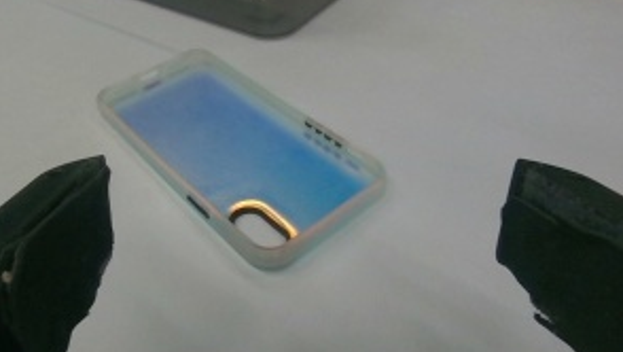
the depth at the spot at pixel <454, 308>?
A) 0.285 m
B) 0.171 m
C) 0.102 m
B) 0.171 m
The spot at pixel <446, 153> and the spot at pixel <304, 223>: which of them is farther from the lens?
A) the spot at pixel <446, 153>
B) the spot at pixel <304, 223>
A) the spot at pixel <446, 153>
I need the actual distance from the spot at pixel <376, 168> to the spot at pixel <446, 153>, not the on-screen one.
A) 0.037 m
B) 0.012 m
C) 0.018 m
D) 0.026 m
A) 0.037 m
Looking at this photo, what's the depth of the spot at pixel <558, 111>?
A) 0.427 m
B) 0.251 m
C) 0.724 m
B) 0.251 m
